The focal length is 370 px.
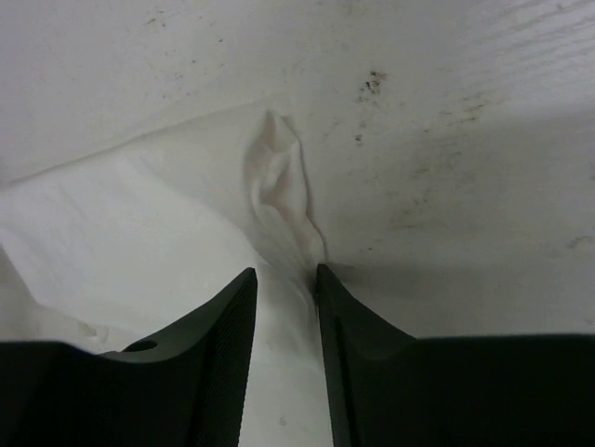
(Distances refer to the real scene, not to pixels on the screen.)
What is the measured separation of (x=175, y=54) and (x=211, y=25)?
27 millimetres

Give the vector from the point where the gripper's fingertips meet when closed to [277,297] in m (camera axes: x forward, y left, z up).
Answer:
(0.016, 0.005, -0.012)

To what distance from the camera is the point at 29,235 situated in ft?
1.111

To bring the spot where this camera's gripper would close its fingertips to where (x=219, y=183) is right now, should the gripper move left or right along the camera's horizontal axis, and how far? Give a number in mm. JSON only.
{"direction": "left", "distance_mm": 32}

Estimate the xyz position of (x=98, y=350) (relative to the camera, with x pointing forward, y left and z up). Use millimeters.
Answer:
(321, 178, -109)

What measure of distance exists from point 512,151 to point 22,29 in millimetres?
302

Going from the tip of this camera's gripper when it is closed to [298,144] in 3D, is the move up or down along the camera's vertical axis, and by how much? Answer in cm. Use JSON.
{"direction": "up", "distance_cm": 5.1}

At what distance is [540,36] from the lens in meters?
0.091

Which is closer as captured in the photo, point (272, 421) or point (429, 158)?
point (429, 158)

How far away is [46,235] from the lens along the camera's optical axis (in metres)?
0.316

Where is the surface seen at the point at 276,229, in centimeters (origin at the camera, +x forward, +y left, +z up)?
(15.7, 1.0, -0.1)

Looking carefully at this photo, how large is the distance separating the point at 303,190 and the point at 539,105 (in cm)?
8.2

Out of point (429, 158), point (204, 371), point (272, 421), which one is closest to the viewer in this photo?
point (204, 371)

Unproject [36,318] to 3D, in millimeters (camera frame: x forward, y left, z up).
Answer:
(401, 291, -102)

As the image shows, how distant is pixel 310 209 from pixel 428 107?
5.8 centimetres

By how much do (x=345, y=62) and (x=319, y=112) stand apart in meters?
0.019

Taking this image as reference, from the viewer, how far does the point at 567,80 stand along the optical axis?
0.298 feet

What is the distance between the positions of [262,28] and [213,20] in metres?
0.027

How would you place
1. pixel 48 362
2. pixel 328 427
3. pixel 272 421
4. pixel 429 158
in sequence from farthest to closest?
pixel 272 421 > pixel 328 427 > pixel 429 158 > pixel 48 362

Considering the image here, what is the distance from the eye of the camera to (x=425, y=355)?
1.42 inches

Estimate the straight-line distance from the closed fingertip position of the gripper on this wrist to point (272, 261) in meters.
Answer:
0.015

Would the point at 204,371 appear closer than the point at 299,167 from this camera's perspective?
Yes

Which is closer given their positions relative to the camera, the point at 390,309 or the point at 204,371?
the point at 204,371

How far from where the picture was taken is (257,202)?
0.161 meters

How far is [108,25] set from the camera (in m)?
0.189

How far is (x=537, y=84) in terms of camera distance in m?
0.094

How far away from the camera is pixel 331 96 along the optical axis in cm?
12.8
